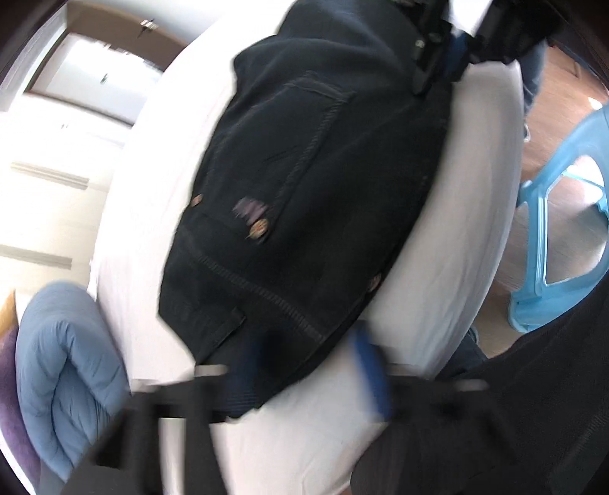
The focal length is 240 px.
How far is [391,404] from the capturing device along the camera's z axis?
59mm

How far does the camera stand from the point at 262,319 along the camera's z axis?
0.134 m

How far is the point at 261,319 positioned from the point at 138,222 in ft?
1.474

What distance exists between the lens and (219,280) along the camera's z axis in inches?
6.08

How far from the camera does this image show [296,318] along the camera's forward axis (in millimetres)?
125

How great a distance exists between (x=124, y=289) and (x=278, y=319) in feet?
1.608

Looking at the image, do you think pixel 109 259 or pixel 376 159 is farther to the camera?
pixel 109 259

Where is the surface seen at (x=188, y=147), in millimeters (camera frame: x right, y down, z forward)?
(-193, -169, 336)

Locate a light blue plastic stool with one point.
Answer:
(537, 237)

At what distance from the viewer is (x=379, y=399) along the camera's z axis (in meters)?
0.064

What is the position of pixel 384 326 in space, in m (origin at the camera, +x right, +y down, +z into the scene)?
(0.043, 0.042, 0.117)

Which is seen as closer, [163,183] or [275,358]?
[275,358]

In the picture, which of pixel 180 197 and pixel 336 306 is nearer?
pixel 336 306

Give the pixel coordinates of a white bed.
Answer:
[471,228]

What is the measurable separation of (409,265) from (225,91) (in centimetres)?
38.5

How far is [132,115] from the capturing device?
221.6 centimetres

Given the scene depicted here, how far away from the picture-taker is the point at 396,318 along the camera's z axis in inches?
4.57

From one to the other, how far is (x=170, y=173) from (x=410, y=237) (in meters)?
0.395

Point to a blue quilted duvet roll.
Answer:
[62, 367]

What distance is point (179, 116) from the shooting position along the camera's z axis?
1.330ft
